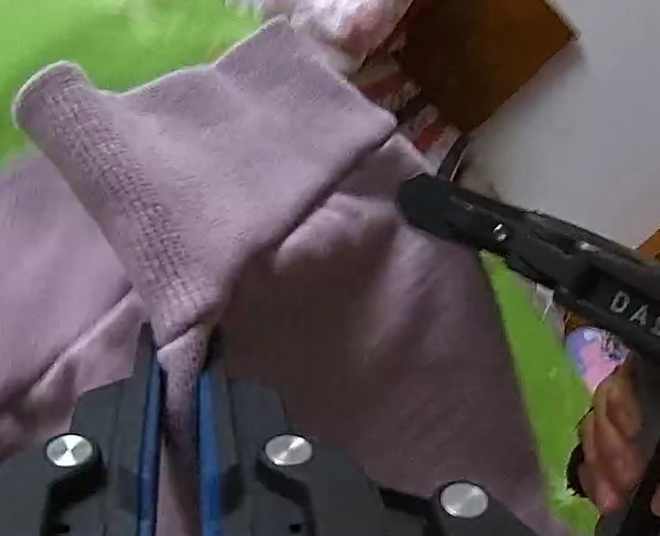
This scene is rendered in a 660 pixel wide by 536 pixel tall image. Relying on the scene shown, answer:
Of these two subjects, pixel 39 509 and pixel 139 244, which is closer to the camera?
pixel 39 509

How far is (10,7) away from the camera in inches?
8.56

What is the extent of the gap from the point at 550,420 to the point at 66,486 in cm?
46.6

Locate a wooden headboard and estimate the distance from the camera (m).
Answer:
(478, 4), 1.391 m

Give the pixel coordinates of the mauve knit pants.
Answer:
(186, 187)

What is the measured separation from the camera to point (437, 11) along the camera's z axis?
56.19 inches

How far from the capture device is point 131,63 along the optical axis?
0.248 metres

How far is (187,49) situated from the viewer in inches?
11.44

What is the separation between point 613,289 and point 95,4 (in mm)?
274

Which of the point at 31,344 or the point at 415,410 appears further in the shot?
the point at 415,410

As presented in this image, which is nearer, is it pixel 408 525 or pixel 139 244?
pixel 408 525

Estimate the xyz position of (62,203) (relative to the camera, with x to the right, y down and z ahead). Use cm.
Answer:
(-8.9, -2.1, 17.5)

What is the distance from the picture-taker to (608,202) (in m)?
1.556

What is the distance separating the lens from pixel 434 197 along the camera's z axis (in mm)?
207

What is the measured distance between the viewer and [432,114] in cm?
148.0

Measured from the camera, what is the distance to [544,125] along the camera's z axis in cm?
152.0

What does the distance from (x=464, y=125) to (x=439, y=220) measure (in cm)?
144.9

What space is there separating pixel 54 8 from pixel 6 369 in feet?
0.628

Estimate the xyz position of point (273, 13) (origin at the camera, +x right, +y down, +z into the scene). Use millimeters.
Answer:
(-76, -400, 835)
